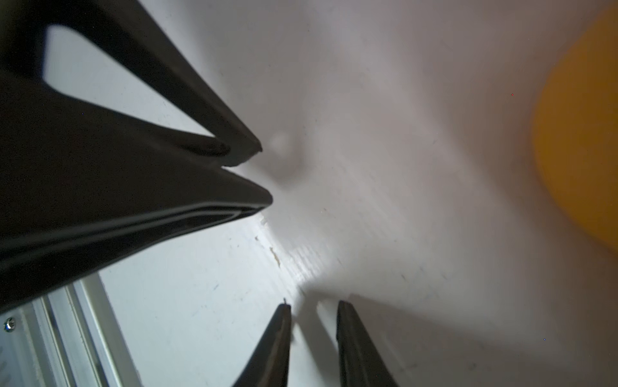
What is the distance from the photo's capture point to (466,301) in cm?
8.2

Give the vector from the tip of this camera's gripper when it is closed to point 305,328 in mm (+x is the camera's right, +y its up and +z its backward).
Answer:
(-2, -8, -5)

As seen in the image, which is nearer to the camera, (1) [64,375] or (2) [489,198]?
(2) [489,198]

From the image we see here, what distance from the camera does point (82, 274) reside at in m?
0.058

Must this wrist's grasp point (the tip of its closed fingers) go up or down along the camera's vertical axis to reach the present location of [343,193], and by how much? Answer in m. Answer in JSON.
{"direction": "up", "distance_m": 0.050}

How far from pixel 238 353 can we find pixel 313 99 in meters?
0.123

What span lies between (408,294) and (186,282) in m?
0.115

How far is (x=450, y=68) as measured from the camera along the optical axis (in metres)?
0.084

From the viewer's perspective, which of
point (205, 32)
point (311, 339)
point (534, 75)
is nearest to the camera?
point (534, 75)

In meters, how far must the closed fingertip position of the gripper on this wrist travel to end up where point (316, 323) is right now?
0.007

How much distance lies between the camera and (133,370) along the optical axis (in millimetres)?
131

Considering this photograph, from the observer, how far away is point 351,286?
0.094 m

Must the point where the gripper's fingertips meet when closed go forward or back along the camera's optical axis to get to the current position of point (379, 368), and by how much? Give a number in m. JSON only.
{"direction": "back", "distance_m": 0.033}

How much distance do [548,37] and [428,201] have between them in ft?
0.216

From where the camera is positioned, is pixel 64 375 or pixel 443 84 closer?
pixel 443 84

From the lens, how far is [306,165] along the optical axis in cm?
10.2

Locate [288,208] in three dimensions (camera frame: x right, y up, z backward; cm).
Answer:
(-1.0, -0.7, -10.4)

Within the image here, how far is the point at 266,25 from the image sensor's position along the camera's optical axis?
109 mm

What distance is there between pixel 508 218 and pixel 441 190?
23 millimetres

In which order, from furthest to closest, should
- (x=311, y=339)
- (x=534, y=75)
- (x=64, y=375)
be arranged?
1. (x=64, y=375)
2. (x=311, y=339)
3. (x=534, y=75)

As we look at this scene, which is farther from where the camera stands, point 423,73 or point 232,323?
point 232,323

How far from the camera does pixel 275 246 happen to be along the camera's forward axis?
10.6 centimetres

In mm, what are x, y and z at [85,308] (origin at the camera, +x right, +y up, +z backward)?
(-149, -72, -144)

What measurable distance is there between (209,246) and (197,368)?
6.2cm

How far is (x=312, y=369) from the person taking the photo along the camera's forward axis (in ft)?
0.323

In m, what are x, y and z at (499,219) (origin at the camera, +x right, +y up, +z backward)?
(0.069, -0.009, -0.079)

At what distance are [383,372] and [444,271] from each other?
43mm
